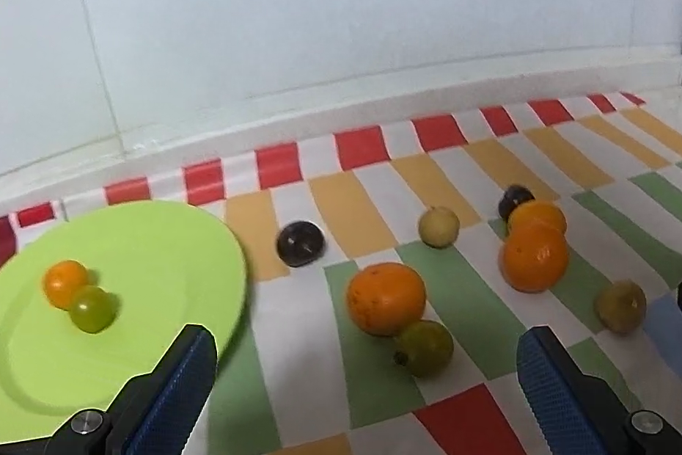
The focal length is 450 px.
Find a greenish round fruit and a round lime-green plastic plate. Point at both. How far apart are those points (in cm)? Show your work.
Greenish round fruit: at (423, 347), depth ≈ 19.9 cm
Round lime-green plastic plate: at (4, 373), depth ≈ 19.6 cm
Difference in the image plane ≈ 25.0 cm
Depth difference = 19.9 - 19.6 = 0.3 cm
Total distance = √(difference in the image plane² + depth difference²) = √(25.0² + 0.3²) = 25.0 cm
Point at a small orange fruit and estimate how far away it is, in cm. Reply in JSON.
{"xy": [66, 283], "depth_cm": 23.7}
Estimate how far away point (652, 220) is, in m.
0.288
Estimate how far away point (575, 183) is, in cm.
33.6
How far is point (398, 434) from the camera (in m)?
0.183
